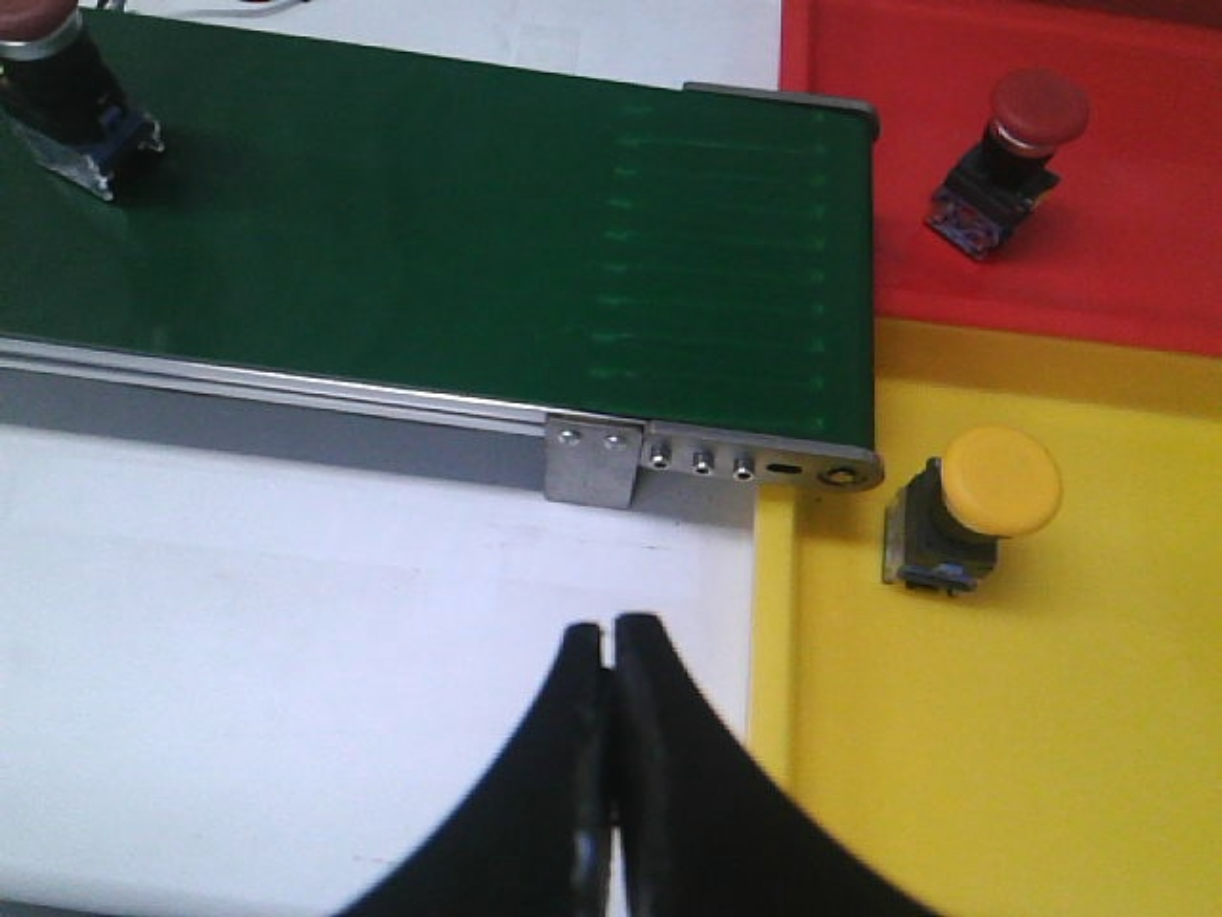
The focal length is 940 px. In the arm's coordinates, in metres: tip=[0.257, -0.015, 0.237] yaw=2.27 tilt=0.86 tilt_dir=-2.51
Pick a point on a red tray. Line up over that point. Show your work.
Red tray: at (1117, 258)
Spot straight below the gripper: (584, 861)
Error right in the image ≈ 0.247 m
Error up in the image ≈ 0.250 m
Image right, in the arm's axes = (cos(yaw), sin(yaw)) = (cos(2.27), sin(2.27)) = (-0.644, 0.765)
Image up, in the arm's axes = (-sin(yaw), cos(yaw)) = (-0.765, -0.644)
Move = error right × image right + error up × image up = 0.247 × (-0.644, 0.765) + 0.250 × (-0.765, -0.644) = (-0.350, 0.028) m
Goal = tip + move = (0.257, -0.015) + (-0.350, 0.028) = (-0.093, 0.013) m
Distance to move = √((-0.350)² + 0.028²) = 0.351 m
Lined up already (within 0.02 m)? 0.351 ≥ 0.02, so no
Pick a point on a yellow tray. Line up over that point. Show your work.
Yellow tray: at (1007, 744)
Spot straight below the gripper: (584, 861)
Error right in the image ≈ 0.150 m
Error up in the image ≈ 0.037 m
Image right, in the arm's axes = (cos(yaw), sin(yaw)) = (cos(2.27), sin(2.27)) = (-0.644, 0.765)
Image up, in the arm's axes = (-sin(yaw), cos(yaw)) = (-0.765, -0.644)
Move = error right × image right + error up × image up = 0.150 × (-0.644, 0.765) + 0.037 × (-0.765, -0.644) = (-0.125, 0.091) m
Goal = tip + move = (0.257, -0.015) + (-0.125, 0.091) = (0.132, 0.076) m
Distance to move = √((-0.125)² + 0.091²) = 0.155 m
Lined up already (within 0.02 m)? 0.155 ≥ 0.02, so no
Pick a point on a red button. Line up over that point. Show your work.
Red button: at (1041, 109)
Spot straight below the gripper: (584, 861)
Error right in the image ≈ 0.178 m
Error up in the image ≈ 0.260 m
Image right, in the arm's axes = (cos(yaw), sin(yaw)) = (cos(2.27), sin(2.27)) = (-0.644, 0.765)
Image up, in the arm's axes = (-sin(yaw), cos(yaw)) = (-0.765, -0.644)
Move = error right × image right + error up × image up = 0.178 × (-0.644, 0.765) + 0.260 × (-0.765, -0.644) = (-0.314, -0.031) m
Goal = tip + move = (0.257, -0.015) + (-0.314, -0.031) = (-0.057, -0.046) m
Distance to move = √((-0.314)² + (-0.031)²) = 0.316 m
Lined up already (within 0.02 m)? 0.316 ≥ 0.02, so no
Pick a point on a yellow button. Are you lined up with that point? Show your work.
Yellow button: at (999, 476)
Spot straight below the gripper: (584, 861)
Error right in the image ≈ 0.131 m
Error up in the image ≈ 0.104 m
Image right, in the arm's axes = (cos(yaw), sin(yaw)) = (cos(2.27), sin(2.27)) = (-0.644, 0.765)
Image up, in the arm's axes = (-sin(yaw), cos(yaw)) = (-0.765, -0.644)
Move = error right × image right + error up × image up = 0.131 × (-0.644, 0.765) + 0.104 × (-0.765, -0.644) = (-0.164, 0.033) m
Goal = tip + move = (0.257, -0.015) + (-0.164, 0.033) = (0.093, 0.018) m
Distance to move = √((-0.164)² + 0.033²) = 0.167 m
Lined up (within 0.02 m)? 0.167 ≥ 0.02, so no
